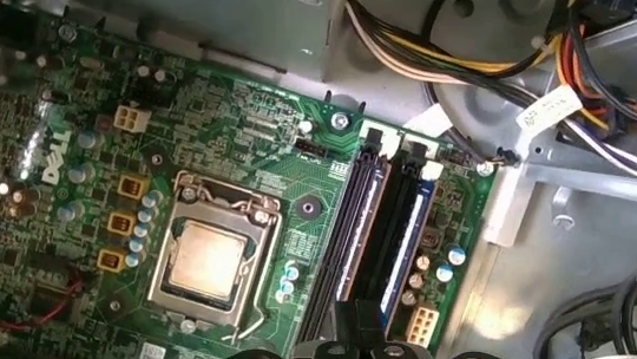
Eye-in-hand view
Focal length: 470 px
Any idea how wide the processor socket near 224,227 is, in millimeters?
51 mm
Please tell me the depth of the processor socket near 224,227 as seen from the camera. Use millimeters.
218 mm
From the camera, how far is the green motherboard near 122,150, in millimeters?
218 mm
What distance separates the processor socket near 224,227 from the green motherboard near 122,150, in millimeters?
60 mm
